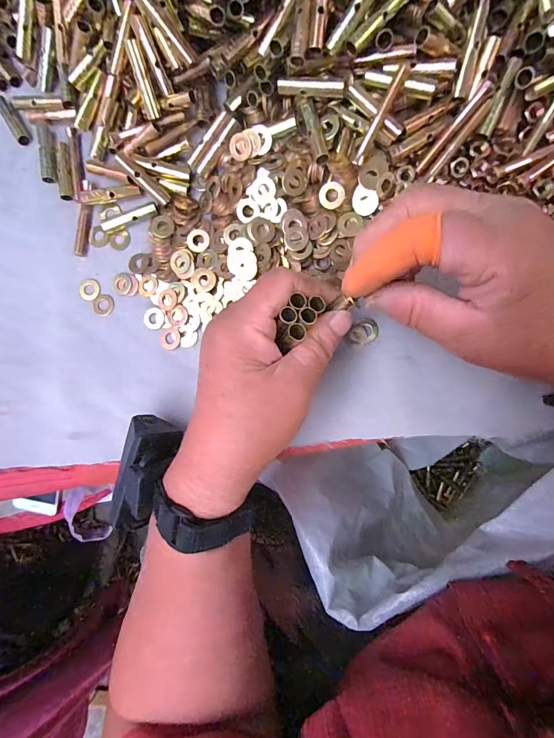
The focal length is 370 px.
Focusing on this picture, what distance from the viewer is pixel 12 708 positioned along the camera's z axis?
1.864 feet

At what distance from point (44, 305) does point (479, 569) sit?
40.0 cm

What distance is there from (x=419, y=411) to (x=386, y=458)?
0.954 ft

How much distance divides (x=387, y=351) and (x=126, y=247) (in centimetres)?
20.9

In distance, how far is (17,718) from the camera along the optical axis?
0.573 meters

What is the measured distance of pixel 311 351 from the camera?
7.89 inches

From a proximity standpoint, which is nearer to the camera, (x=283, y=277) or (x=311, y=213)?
(x=283, y=277)

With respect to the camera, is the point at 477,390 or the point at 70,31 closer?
the point at 477,390

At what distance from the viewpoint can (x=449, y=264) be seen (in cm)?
15.7

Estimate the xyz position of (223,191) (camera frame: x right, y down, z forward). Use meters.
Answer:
(-0.039, -0.128, 0.268)

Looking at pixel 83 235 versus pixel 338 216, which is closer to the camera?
pixel 338 216

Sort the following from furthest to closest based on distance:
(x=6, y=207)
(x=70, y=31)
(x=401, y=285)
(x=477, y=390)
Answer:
(x=6, y=207)
(x=70, y=31)
(x=477, y=390)
(x=401, y=285)

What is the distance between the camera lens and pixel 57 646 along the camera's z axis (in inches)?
24.92

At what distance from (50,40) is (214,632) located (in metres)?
0.426

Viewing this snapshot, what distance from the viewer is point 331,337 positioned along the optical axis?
0.209 meters

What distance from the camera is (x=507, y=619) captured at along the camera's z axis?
24.3cm

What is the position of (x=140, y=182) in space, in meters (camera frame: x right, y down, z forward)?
(-0.099, -0.136, 0.271)

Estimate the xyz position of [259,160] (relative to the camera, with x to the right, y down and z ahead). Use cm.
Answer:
(-1.2, -14.2, 25.3)

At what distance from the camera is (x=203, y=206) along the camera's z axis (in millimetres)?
278

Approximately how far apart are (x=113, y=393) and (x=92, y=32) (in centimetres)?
25.4

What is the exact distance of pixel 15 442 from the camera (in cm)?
28.4

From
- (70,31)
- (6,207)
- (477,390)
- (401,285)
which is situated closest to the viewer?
(401,285)

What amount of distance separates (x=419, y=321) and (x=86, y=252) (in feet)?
0.818
